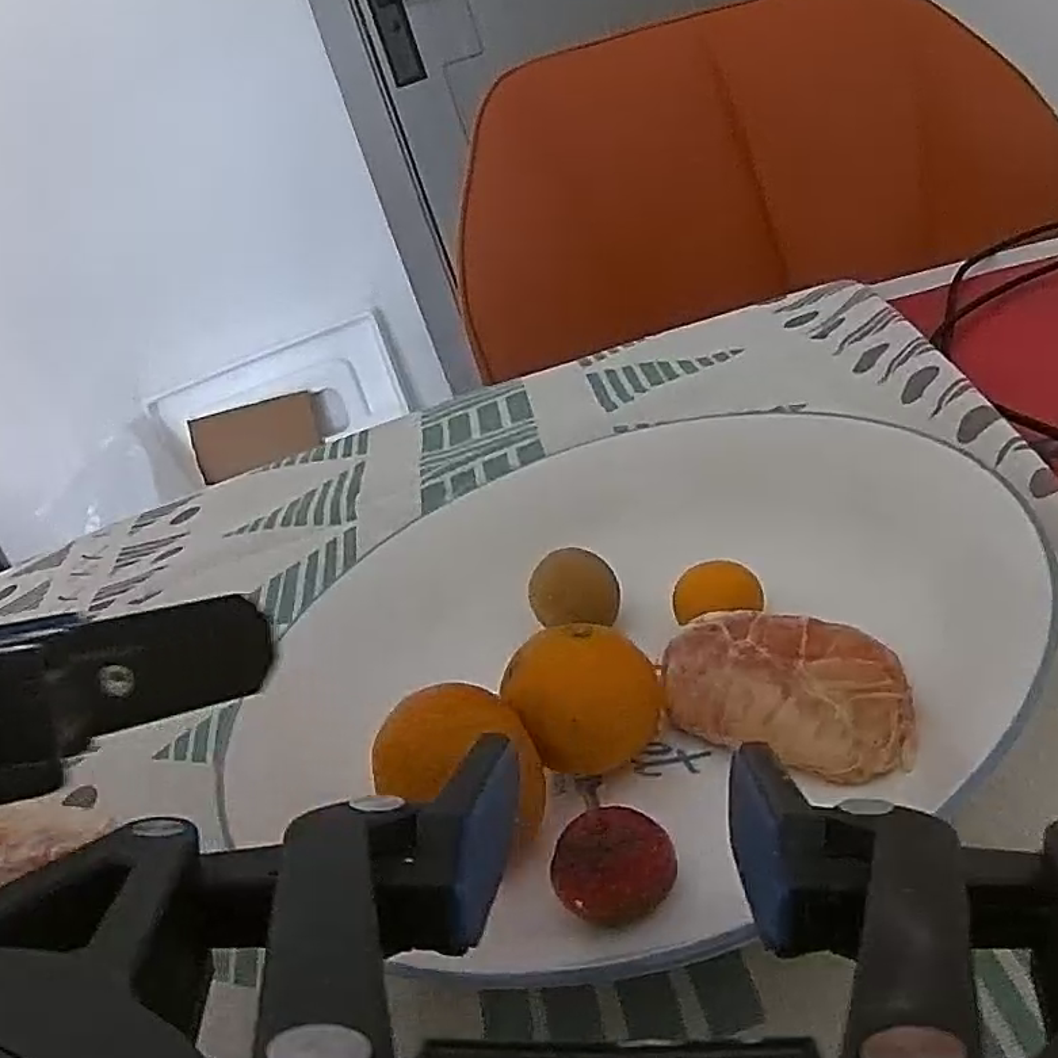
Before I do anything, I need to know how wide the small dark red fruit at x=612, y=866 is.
2.6 cm.
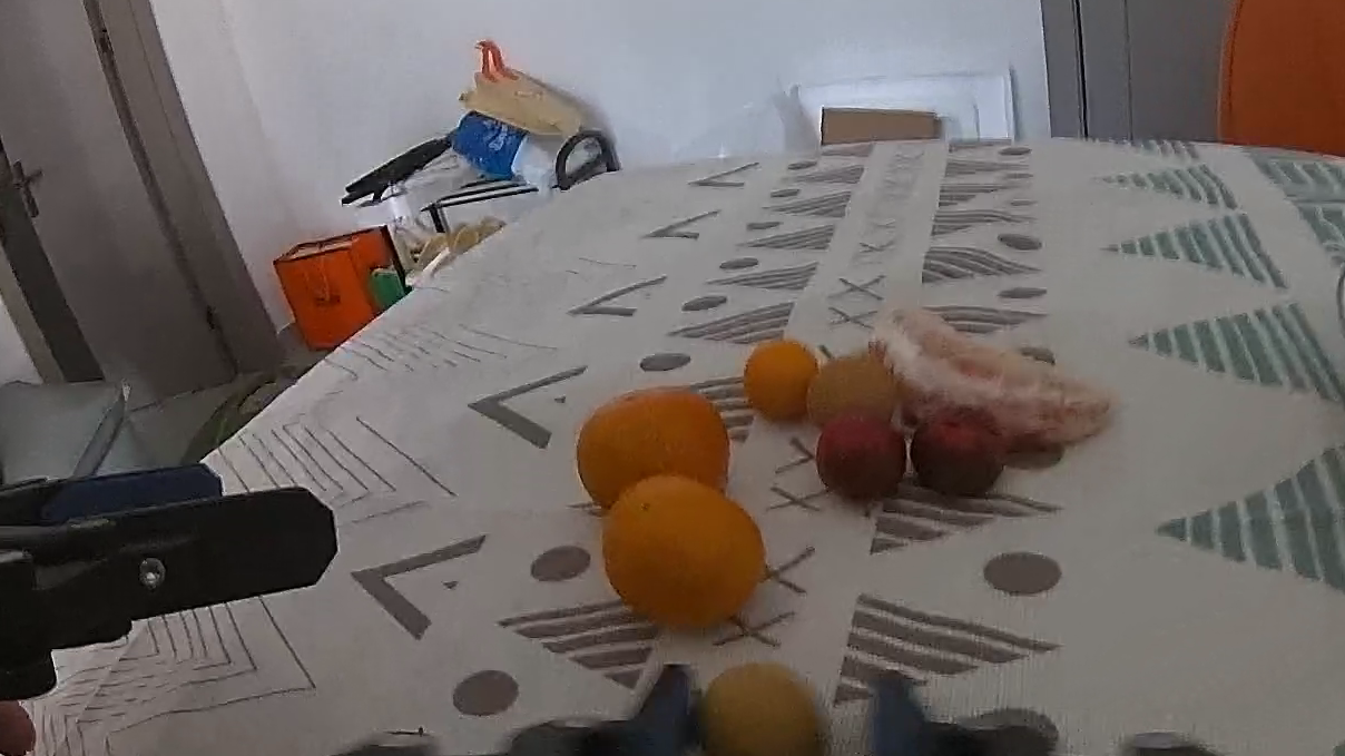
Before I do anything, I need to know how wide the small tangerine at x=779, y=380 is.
2.1 cm.
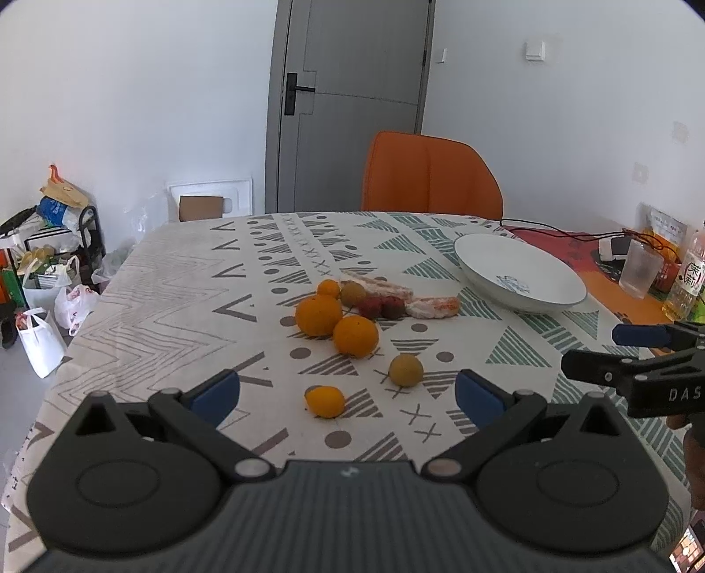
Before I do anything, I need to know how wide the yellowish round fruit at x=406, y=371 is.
2.9 cm.
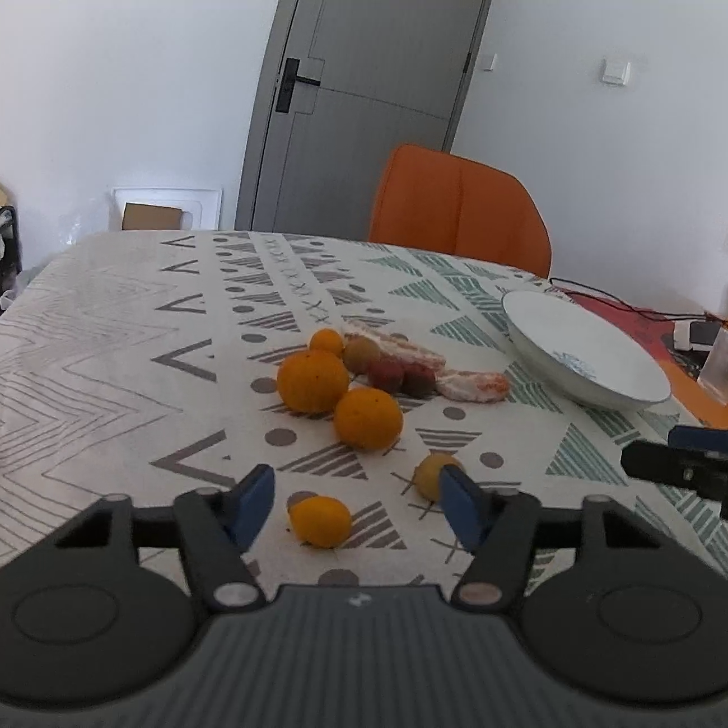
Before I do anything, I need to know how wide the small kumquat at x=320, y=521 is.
2.7 cm.
